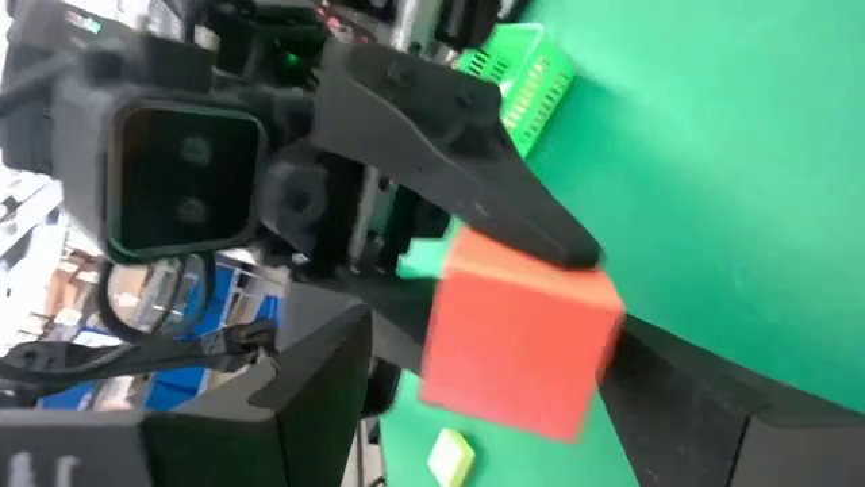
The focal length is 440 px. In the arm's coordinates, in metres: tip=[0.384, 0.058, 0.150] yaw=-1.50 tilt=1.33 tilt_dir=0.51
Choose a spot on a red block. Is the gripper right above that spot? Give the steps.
Red block: pixel (521, 332)
Spot straight below the gripper: (806, 428)
Gap right in the picture: about 0.022 m, after correcting for the viewing angle (in raw pixels, the point is left of the landing spot)
Gap up in the picture: about -0.015 m, after correcting for the viewing angle (in raw pixels, the point is above the landing spot)
Picture right, in the arm's axes = (cos(yaw), sin(yaw)) = (cos(-1.50), sin(-1.50)) = (0.071, -0.997)
Picture up, in the arm's axes = (-sin(yaw), cos(yaw)) = (0.997, 0.071)
Move = gap right * picture right + gap up * picture up = 0.022 * (0.071, -0.997) + (-0.015) * (0.997, 0.071) = (-0.013, -0.023) m
New position = tip + move = (0.384, 0.058) + (-0.013, -0.023) = (0.371, 0.035) m
Distance to move = sqrt((-0.013)^2 + (-0.023)^2) = 0.026 m
Lined up (within 0.02 m)? 0.026 >= 0.02, so no
